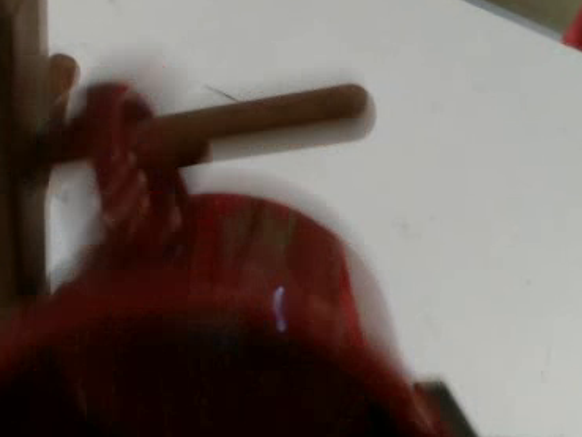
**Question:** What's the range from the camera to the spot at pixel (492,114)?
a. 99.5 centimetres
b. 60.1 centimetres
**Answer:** b

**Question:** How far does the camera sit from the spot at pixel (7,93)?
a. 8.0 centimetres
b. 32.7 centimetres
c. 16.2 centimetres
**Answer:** c

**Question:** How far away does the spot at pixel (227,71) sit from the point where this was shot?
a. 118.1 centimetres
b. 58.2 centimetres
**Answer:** b

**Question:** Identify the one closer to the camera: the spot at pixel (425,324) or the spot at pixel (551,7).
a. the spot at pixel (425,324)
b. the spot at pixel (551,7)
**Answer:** a

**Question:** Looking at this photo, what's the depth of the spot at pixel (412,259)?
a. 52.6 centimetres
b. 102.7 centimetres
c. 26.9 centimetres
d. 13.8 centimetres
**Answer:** a

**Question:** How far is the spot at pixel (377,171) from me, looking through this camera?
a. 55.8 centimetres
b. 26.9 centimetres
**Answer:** a

